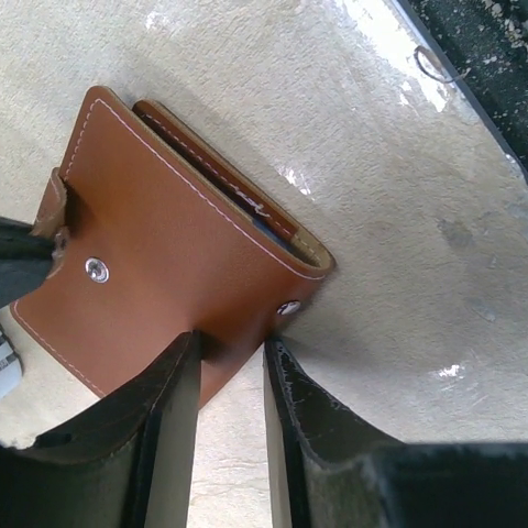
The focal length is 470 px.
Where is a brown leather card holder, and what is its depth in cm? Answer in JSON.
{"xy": [186, 255], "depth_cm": 13.2}
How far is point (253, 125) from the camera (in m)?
0.12
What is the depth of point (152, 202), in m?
0.13
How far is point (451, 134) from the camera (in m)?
0.10
